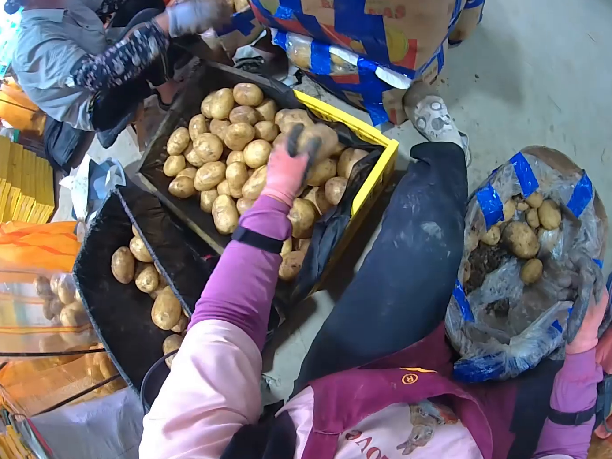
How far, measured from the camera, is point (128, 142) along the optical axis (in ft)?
3.232

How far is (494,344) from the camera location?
14.98 inches

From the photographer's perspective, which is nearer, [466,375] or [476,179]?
[466,375]

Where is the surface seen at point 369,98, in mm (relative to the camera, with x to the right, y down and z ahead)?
(153, -317, 590)

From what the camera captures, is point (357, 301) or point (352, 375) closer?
point (352, 375)

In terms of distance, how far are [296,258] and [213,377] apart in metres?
0.379

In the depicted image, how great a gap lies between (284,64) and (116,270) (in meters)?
0.815

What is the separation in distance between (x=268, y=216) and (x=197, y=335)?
0.206 meters

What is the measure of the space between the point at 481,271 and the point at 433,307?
1.377 ft

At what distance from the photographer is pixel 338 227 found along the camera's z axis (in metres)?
0.494

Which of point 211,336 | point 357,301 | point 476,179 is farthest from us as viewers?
point 476,179

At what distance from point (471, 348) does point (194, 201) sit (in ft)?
2.465

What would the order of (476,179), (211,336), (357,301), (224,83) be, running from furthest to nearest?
(224,83) > (476,179) > (357,301) > (211,336)

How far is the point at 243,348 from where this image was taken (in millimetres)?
294

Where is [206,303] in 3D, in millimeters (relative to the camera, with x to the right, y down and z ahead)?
(-137, 103, 347)

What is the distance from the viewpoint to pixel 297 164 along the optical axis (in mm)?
441

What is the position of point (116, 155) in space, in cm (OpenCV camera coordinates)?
(-87.2, -33.9, 99.3)

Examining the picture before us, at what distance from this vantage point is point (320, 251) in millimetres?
505

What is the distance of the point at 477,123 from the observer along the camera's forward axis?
663 mm

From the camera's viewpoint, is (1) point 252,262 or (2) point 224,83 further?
(2) point 224,83

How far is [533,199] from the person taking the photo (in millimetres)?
506

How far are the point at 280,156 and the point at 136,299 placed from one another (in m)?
0.620

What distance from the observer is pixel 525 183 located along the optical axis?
1.308 feet
